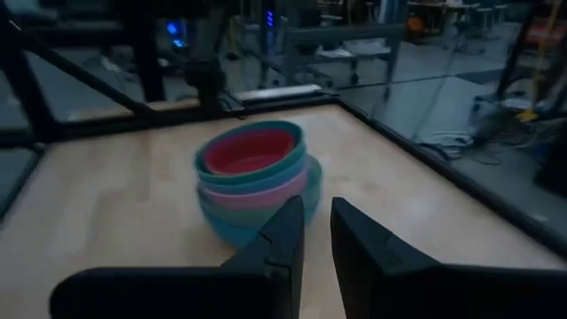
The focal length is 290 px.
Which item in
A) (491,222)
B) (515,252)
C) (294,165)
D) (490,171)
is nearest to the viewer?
(294,165)

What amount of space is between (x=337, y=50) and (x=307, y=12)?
580mm

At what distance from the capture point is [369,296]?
0.066m

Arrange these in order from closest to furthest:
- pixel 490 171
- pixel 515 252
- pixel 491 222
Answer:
pixel 515 252, pixel 491 222, pixel 490 171

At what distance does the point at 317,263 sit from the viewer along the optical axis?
0.375 metres

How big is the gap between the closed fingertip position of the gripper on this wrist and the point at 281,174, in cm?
21.7

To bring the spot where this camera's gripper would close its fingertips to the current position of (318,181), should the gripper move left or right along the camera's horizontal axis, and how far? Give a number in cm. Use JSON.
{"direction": "right", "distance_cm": 3.1}

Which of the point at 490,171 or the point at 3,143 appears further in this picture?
the point at 490,171

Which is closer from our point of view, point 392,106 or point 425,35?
point 392,106

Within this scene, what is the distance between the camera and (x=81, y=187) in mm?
505

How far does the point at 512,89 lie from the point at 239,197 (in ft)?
10.635

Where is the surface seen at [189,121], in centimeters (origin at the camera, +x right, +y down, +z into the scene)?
(-24.7, -9.9, 73.5)

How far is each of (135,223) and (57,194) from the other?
17.6 centimetres

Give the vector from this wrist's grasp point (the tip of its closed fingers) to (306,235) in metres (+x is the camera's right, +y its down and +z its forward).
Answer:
(0.020, 0.089, 0.308)

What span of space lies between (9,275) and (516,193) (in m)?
2.085

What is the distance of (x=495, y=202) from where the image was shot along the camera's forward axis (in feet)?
1.521

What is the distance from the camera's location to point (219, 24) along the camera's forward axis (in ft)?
2.328

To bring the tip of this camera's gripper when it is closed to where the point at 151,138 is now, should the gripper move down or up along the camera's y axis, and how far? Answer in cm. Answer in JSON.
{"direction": "up", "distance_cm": 6.9}

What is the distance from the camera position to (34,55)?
58.0cm

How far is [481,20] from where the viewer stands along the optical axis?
462.8 centimetres

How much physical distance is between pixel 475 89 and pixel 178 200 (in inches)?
141.69

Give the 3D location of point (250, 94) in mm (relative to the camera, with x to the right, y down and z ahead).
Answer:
(-110, -205, 894)

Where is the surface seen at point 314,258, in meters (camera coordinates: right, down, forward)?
(0.037, 0.129, 0.382)

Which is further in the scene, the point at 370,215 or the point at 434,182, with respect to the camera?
the point at 434,182

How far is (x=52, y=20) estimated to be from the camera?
2.718ft

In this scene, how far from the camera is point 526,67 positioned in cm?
255.4

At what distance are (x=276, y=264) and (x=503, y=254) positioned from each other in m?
0.460
